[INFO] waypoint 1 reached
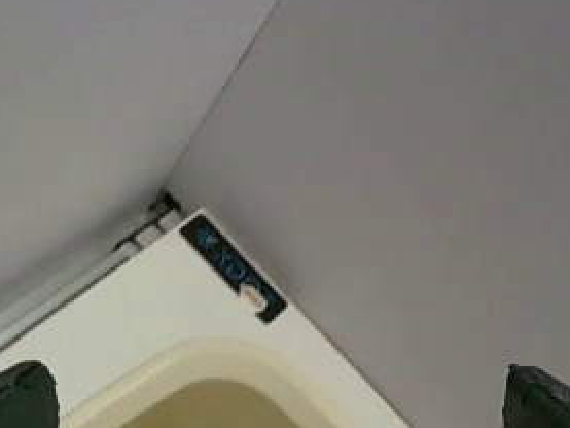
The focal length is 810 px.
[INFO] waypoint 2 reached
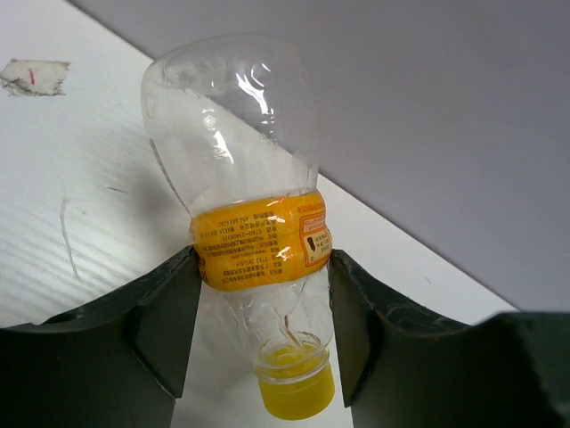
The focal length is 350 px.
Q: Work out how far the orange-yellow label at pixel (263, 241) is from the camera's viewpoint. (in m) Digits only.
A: 0.11
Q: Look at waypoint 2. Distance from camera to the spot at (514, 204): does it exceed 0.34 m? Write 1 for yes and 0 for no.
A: 0
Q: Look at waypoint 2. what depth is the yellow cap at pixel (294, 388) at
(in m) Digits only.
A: 0.13
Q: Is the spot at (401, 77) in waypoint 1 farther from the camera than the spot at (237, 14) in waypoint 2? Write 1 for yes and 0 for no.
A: 1
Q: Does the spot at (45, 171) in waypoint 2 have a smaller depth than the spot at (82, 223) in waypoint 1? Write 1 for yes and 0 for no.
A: 1
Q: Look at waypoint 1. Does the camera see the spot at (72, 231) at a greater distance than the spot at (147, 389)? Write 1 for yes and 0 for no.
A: 1
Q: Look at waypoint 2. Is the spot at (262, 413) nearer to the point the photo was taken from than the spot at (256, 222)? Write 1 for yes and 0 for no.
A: 0
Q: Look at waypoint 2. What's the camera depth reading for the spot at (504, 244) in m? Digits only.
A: 0.24
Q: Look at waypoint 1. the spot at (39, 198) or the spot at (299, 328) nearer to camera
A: spot at (39, 198)
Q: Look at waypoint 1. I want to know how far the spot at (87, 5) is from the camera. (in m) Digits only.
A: 0.36
